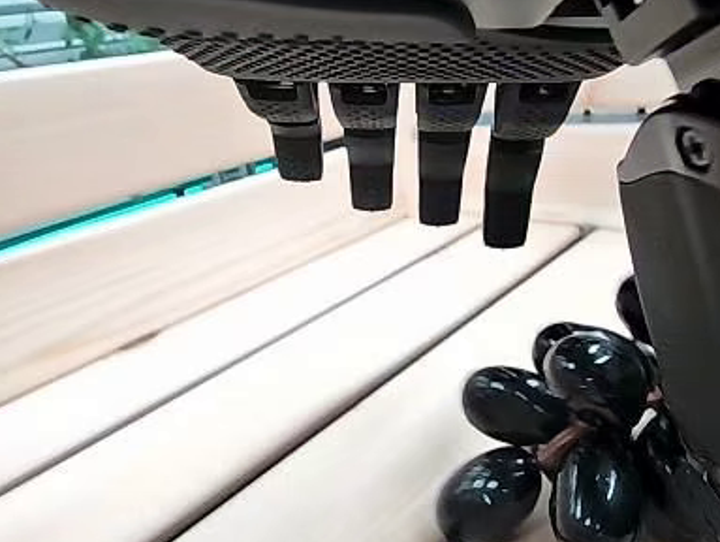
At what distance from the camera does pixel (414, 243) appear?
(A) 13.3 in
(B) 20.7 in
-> A
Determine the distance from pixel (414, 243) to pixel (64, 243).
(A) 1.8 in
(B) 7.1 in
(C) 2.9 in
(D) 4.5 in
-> B
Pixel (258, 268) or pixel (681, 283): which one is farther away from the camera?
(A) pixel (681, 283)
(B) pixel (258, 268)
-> B
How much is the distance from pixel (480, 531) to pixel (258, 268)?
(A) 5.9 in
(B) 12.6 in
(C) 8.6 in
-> C
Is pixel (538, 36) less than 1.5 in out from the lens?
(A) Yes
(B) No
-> B
